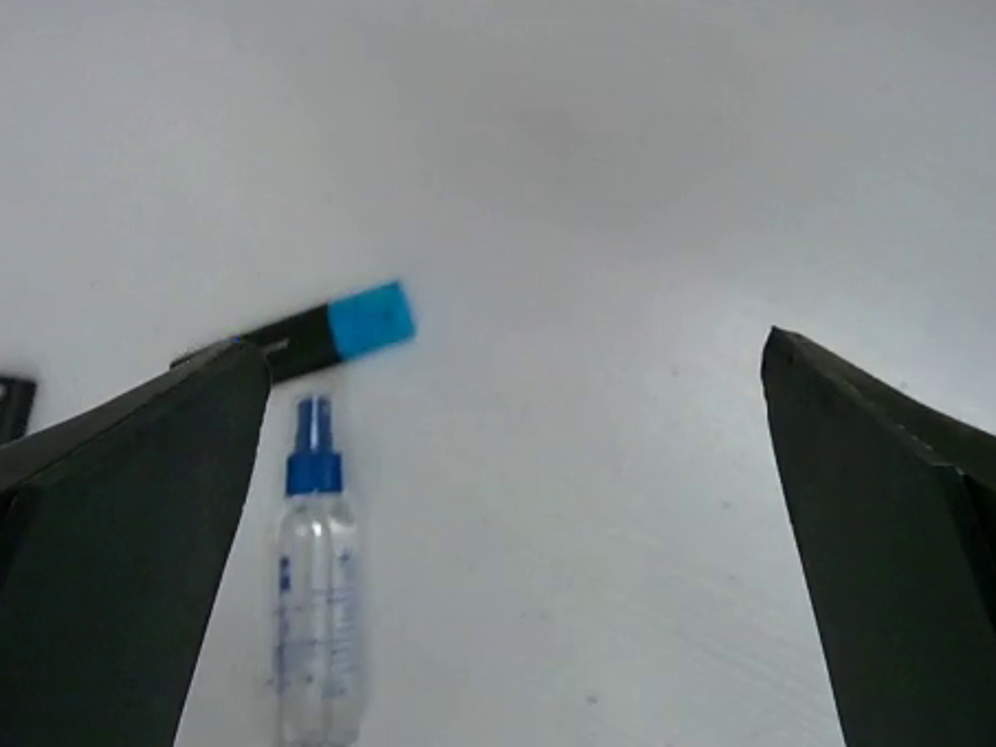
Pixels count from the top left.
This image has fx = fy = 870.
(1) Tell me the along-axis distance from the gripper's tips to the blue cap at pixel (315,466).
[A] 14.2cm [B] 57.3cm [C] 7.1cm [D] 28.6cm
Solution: C
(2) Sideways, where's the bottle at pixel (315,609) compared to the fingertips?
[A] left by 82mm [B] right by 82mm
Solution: A
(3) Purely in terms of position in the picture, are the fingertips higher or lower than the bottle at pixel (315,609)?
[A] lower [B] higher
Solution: B
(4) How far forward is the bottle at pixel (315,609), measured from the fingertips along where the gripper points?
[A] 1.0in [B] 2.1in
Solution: A
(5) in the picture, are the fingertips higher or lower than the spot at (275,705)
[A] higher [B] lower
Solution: A
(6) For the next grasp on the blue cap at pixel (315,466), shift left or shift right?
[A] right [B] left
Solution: B
